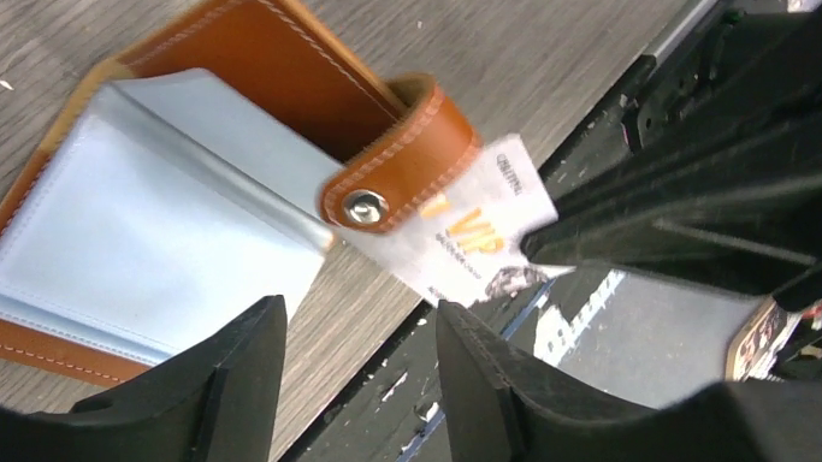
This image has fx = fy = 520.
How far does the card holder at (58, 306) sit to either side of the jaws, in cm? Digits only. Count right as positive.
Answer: -8.4
